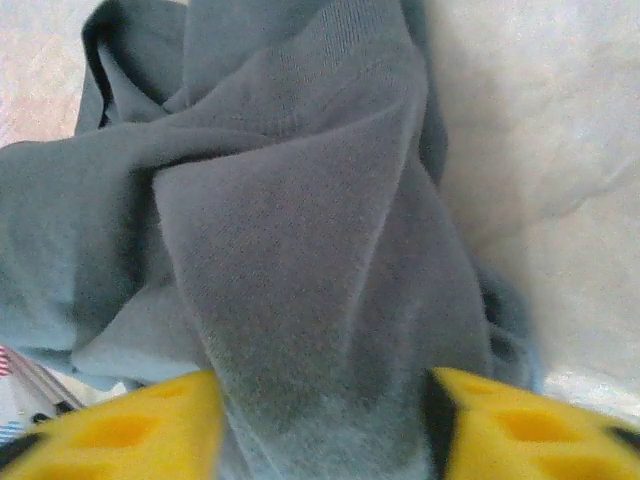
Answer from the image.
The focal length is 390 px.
Prompt: How far is point (515, 415) to point (232, 411)?
A. 0.3 inches
B. 1.1 inches
C. 2.2 inches
D. 0.6 inches
Response: C. 2.2 inches

Prompt: depth from camera for point (297, 297)
A. 2.3 inches
B. 1.5 inches
C. 3.4 inches
Response: C. 3.4 inches

Prompt: distance point (142, 127) and point (339, 370)
A. 3.6 inches
B. 2.3 inches
Response: A. 3.6 inches

